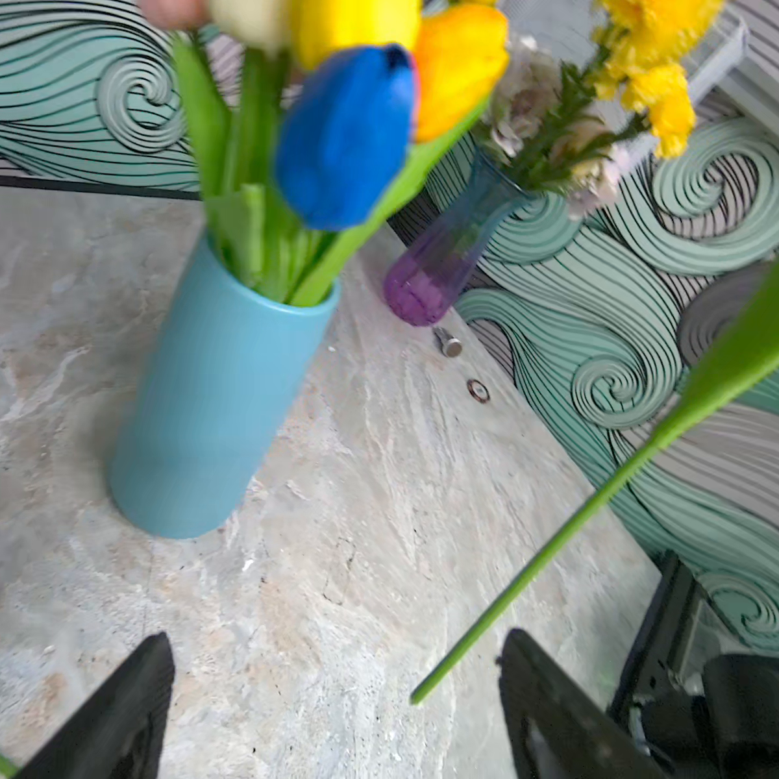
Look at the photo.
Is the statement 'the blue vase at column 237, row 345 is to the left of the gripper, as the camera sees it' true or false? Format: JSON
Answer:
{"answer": "true"}
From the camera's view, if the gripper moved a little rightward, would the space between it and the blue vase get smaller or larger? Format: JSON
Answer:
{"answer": "larger"}
